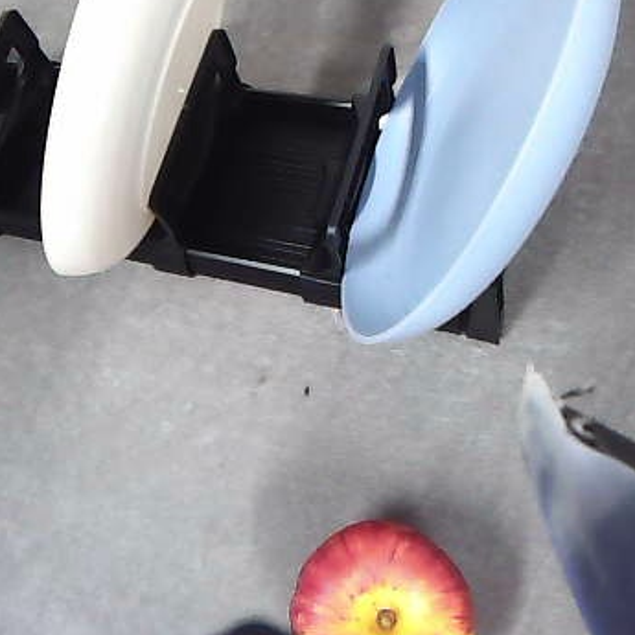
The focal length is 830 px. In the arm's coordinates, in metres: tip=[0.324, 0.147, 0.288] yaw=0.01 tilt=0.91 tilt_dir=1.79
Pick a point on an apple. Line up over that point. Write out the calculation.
Apple: pixel (381, 608)
Where the gripper would land: (378, 585)
Error right in the image ≈ 0.000 m
Error up in the image ≈ -0.007 m
Image right, in the arm's axes = (cos(yaw), sin(yaw)) = (cos(0.01), sin(0.01)) = (1.000, 0.010)
Image up, in the arm's axes = (-sin(yaw), cos(yaw)) = (-0.010, 1.000)
Move = error right × image right + error up × image up = 0.000 × (1.000, 0.010) + (-0.007) × (-0.010, 1.000) = (0.000, -0.007) m
Goal = tip + move = (0.324, 0.147) + (0.000, -0.007) = (0.324, 0.140) m
Length of the move = √(0.000² + (-0.007)²) = 0.007 m
Lined up already (within 0.02 m)? 0.007 < 0.02, so yes
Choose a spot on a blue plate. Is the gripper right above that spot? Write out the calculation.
Blue plate: pixel (488, 120)
Where the gripper would land: (378, 585)
Error right in the image ≈ 0.063 m
Error up in the image ≈ 0.181 m
Image right, in the arm's axes = (cos(yaw), sin(yaw)) = (cos(0.01), sin(0.01)) = (1.000, 0.010)
Image up, in the arm's axes = (-sin(yaw), cos(yaw)) = (-0.010, 1.000)
Move = error right × image right + error up × image up = 0.063 × (1.000, 0.010) + 0.181 × (-0.010, 1.000) = (0.061, 0.182) m
Goal = tip + move = (0.324, 0.147) + (0.061, 0.182) = (0.385, 0.329) m
Length of the move = √(0.061² + 0.182²) = 0.192 m
Lined up (within 0.02 m)? 0.192 ≥ 0.02, so no
